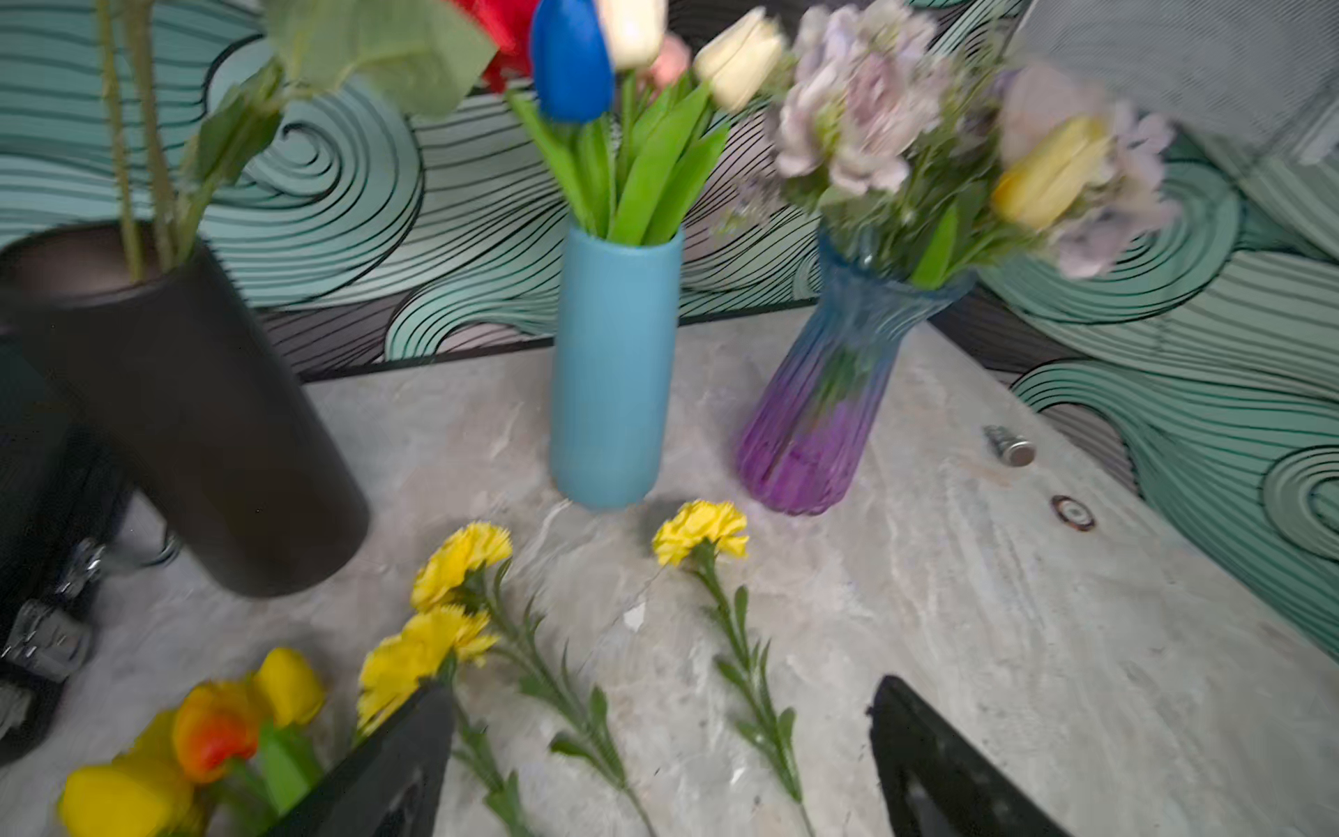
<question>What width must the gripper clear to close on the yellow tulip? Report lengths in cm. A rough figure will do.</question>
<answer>3</answer>
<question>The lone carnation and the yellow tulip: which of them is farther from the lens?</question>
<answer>lone carnation</answer>
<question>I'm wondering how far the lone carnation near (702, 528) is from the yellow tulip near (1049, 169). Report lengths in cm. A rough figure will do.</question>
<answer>27</answer>
